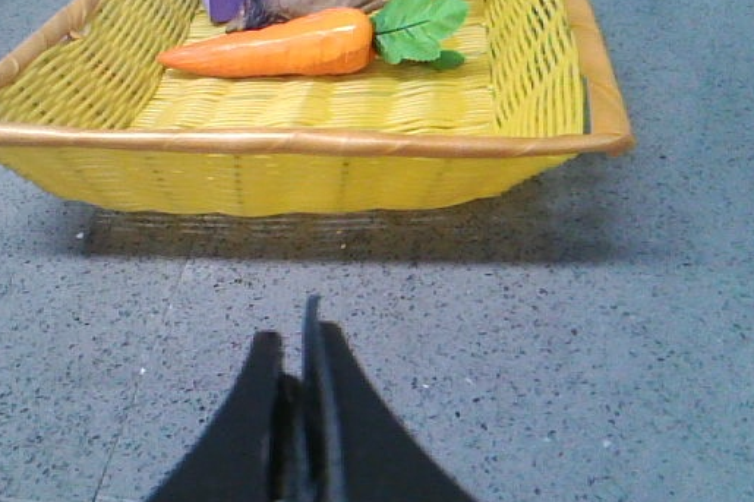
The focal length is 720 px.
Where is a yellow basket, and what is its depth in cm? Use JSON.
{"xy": [79, 111], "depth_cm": 40.0}
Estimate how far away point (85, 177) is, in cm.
32.6
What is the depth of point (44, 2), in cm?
62.9
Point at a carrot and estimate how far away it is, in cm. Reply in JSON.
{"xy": [330, 41], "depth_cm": 44.0}
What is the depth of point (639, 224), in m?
0.342
